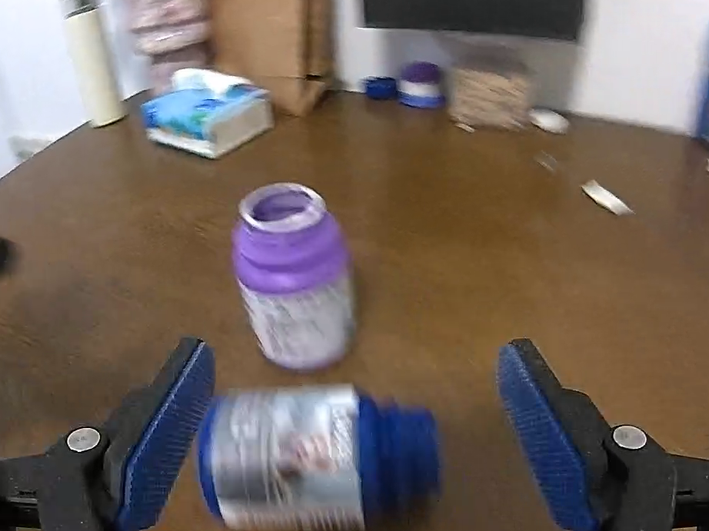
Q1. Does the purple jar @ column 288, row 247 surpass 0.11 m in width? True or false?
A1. False

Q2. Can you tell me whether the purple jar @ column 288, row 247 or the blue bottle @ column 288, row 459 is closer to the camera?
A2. The blue bottle

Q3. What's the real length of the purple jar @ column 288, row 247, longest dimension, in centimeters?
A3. Roughly 11.0 cm

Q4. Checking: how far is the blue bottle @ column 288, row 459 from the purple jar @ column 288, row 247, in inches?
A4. Roughly 4.1 in

